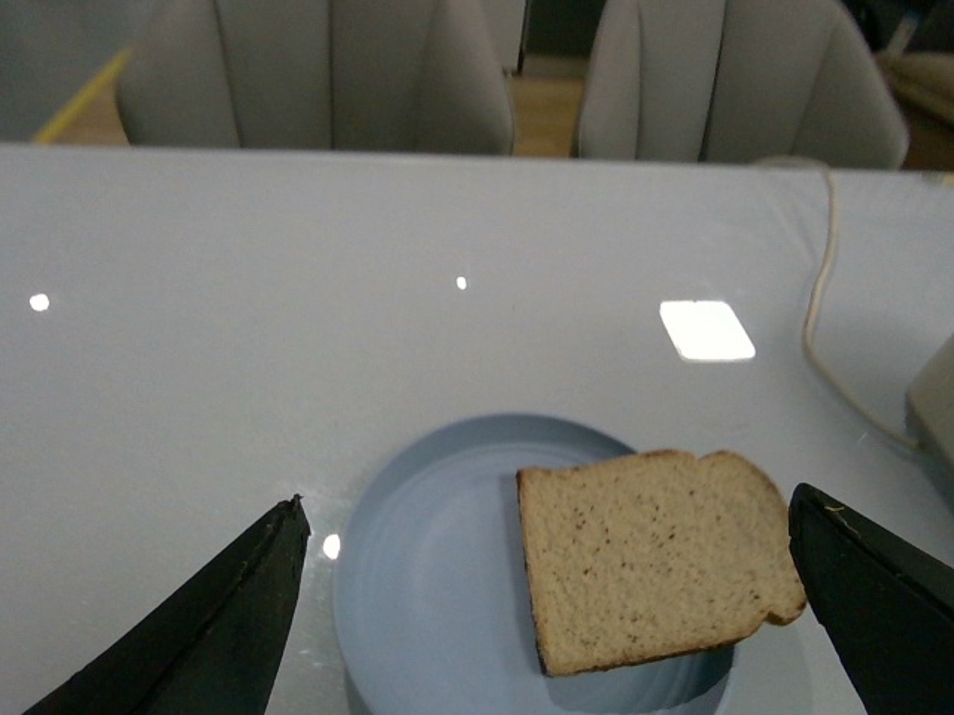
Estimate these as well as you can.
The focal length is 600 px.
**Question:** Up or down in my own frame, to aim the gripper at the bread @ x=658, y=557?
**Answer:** down

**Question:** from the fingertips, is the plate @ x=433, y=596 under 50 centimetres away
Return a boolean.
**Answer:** True

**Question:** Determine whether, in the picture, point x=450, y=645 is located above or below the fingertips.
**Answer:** Below

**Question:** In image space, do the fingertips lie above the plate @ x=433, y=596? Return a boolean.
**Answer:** True

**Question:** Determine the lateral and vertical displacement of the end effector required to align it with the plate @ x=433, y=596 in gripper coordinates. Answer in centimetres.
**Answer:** left by 3.1, then down by 18.2

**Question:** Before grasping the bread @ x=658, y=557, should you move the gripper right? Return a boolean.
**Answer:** True

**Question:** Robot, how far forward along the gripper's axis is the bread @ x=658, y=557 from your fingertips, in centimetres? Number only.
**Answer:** 12.6

